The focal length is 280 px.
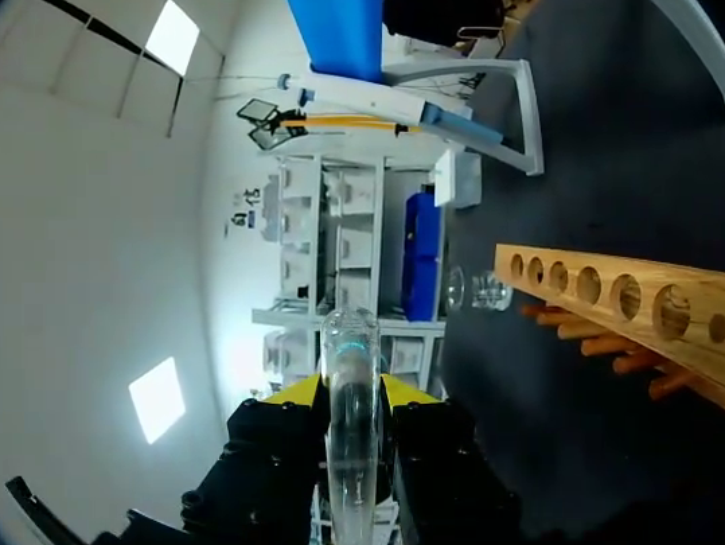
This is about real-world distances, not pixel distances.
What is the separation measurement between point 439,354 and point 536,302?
2.075 m

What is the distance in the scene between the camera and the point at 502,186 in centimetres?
40.1

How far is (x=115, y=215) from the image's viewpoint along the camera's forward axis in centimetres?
133.3

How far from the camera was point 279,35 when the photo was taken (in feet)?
7.006

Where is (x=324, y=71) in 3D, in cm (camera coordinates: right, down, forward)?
(-3.5, -19.5, 22.5)

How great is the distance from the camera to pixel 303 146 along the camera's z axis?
2272 mm

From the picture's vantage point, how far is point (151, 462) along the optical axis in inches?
58.83

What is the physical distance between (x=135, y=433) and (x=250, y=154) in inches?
103.95

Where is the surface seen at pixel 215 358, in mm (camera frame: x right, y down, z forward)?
(-1549, 915, 2630)

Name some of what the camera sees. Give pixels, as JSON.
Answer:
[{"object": "rack", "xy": [628, 303]}, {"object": "small glass vessel", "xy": [475, 289]}, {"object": "clear test tube", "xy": [355, 473]}]

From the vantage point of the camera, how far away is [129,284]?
1.538 metres

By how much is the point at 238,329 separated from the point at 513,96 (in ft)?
9.135

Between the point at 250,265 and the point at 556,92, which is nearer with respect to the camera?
the point at 556,92

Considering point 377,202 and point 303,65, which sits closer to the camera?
point 377,202

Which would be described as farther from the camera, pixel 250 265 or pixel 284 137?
pixel 250 265

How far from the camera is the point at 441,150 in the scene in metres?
2.209

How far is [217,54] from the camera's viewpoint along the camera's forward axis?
2037 millimetres

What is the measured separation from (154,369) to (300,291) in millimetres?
1422
